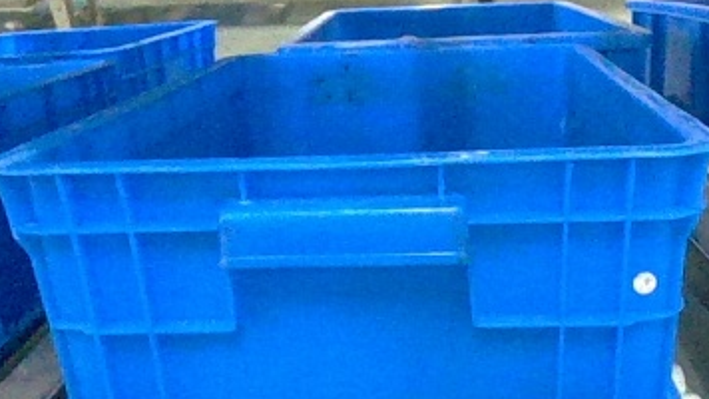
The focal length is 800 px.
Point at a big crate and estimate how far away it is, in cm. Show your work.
Location: (313, 256)
Edge pixels: (35, 262), (684, 257)
Size in pixels = √((684 − 35)² + (262 − 257)²) = 649 px
Physical size ≈ 29.2 cm
Distance from the camera = focal length × physical size / size in pixels = 800 × 29.2 / 649 = 36.0 cm
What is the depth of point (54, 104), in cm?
64.3
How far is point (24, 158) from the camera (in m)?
0.361
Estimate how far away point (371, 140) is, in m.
0.752
